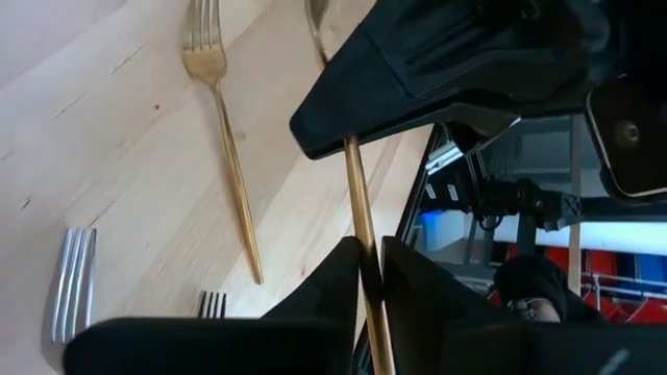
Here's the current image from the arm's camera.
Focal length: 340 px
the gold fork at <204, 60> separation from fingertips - 150 mm
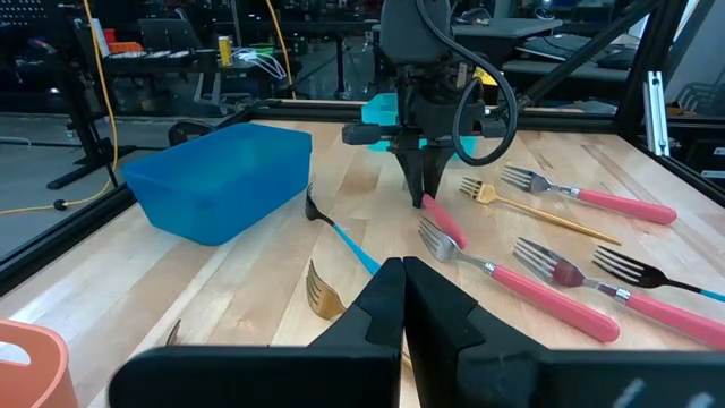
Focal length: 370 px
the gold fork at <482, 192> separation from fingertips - 367 mm
